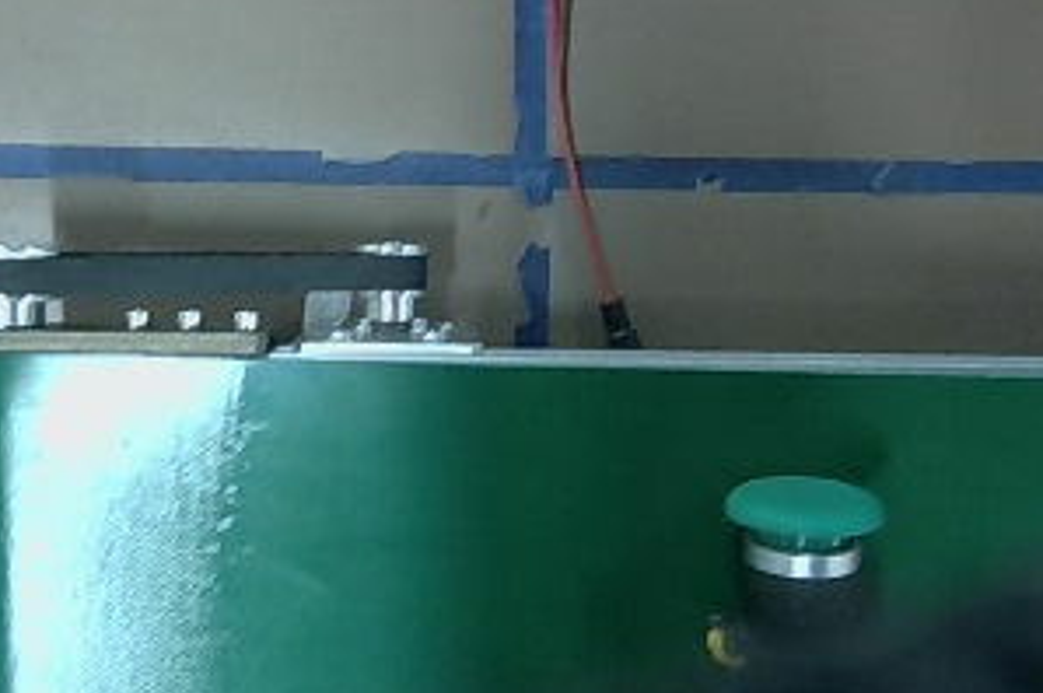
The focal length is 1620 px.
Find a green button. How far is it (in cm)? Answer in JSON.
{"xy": [789, 512], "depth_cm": 40.7}
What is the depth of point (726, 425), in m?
0.419
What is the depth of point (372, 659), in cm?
42.7
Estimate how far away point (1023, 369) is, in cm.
42.0
